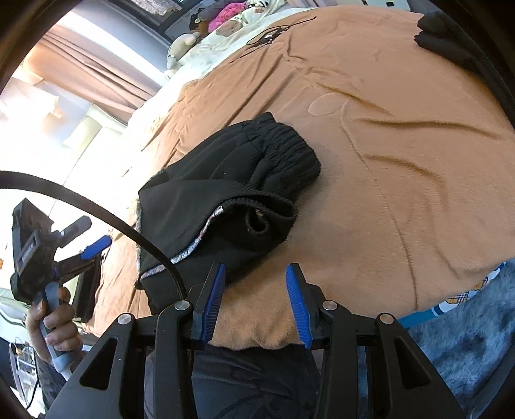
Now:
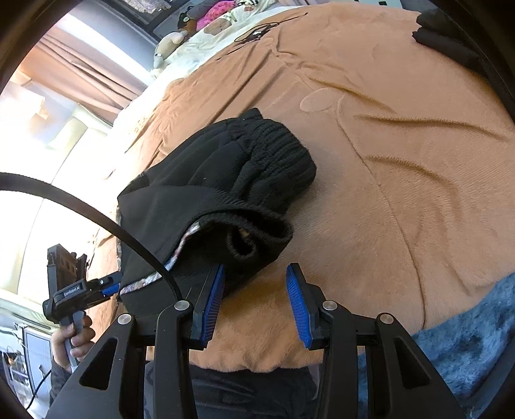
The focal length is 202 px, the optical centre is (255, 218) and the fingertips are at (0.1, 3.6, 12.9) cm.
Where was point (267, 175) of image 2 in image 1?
[278, 171]
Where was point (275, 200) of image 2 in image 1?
[285, 191]
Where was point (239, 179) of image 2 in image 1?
[255, 174]
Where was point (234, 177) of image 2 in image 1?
[250, 172]
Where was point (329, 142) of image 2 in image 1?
[332, 142]
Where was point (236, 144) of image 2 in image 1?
[251, 145]
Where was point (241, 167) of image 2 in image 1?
[256, 164]
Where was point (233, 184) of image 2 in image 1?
[250, 178]
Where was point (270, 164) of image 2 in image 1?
[281, 162]
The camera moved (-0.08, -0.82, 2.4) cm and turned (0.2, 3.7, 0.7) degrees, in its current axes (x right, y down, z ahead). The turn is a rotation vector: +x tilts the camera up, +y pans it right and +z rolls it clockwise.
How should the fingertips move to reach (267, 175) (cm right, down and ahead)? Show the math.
Match in image 1: (278, 171)
Lens distortion: small
Without the rotation = (278, 171) rotated by (-0.2, -3.7, -0.7) degrees = (264, 172)
Parallax in x = 264 - 267 = -3 px, too small to triangulate
Estimated depth ≈ 13.5 cm
Right of the camera = (x - centre x) × depth / focal length = (267 - 255) × 13.5 / 202 = 0.8 cm
Down from the camera = (y - centre y) × depth / focal length = (175 - 218) × 13.5 / 202 = -2.9 cm
Offset = (right, down, depth) - fingertips = (0.8, -2.9, 13.5) - (0.1, 3.6, 12.9) = (0.7, -6.5, 0.6) cm
Between the fingers? no
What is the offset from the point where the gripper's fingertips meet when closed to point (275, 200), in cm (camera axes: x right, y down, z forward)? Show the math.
Match in image 1: (285, 191)
Lens distortion: small
Without the rotation = (285, 191) rotated by (-0.2, -3.7, -0.7) degrees = (271, 192)
Parallax in y = 192 - 200 = -8 px, too small to triangulate
Estimated depth ≈ 13.7 cm
Right of the camera = (x - centre x) × depth / focal length = (275 - 255) × 13.7 / 202 = 1.4 cm
Down from the camera = (y - centre y) × depth / focal length = (200 - 218) × 13.7 / 202 = -1.2 cm
Offset = (right, down, depth) - fingertips = (1.4, -1.2, 13.7) - (0.1, 3.6, 12.9) = (1.3, -4.8, 0.8) cm
Between the fingers? no
